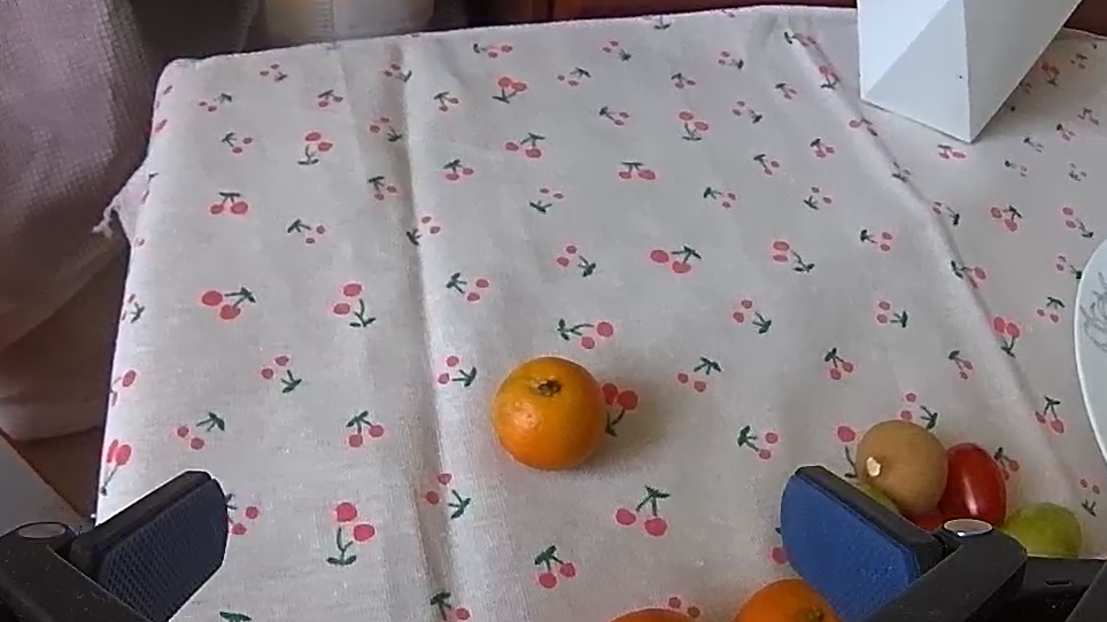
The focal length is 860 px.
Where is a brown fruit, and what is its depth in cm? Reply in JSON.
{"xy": [902, 461], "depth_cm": 21.9}
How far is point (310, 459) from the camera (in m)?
0.24
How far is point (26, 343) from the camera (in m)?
0.52
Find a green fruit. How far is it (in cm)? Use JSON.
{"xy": [1045, 527], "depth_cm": 20.1}
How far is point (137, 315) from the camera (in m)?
0.27
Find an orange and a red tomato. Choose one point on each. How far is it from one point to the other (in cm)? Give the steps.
Orange: pixel (548, 412), depth ≈ 22.5 cm
Red tomato: pixel (973, 484), depth ≈ 22.1 cm
Gap across the image ≈ 12.9 cm
Depth gap = 22.5 − 22.1 = 0.4 cm
Straight-line distance = √(gap across the image² + depth gap²) = √(12.9² + 0.4²) = 12.9 cm
